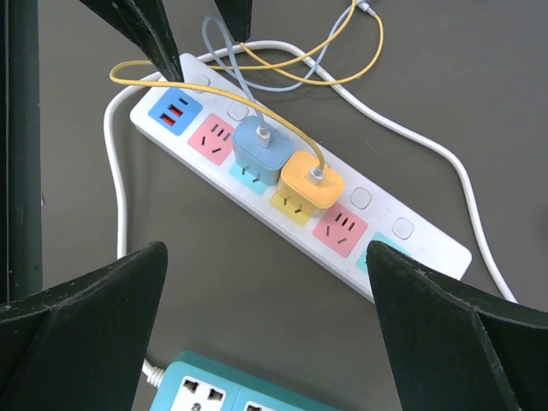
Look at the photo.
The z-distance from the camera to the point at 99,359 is 0.092m.
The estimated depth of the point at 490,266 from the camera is 0.291m.
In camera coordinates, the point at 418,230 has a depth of 0.266m.
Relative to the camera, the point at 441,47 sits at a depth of 0.333m.
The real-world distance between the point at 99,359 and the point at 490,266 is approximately 0.310m.
